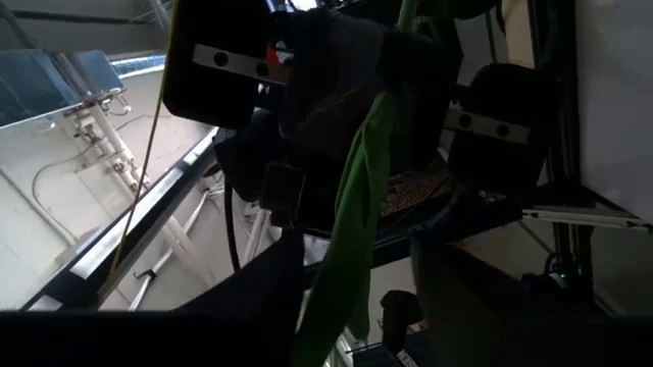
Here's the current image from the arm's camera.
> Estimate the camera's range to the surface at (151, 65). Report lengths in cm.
326 cm
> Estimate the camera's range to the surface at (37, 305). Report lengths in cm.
111 cm
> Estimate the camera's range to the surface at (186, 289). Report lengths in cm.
306 cm
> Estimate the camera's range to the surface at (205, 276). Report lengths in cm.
303 cm
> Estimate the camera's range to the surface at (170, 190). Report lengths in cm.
204 cm
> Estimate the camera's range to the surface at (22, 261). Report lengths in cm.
191 cm
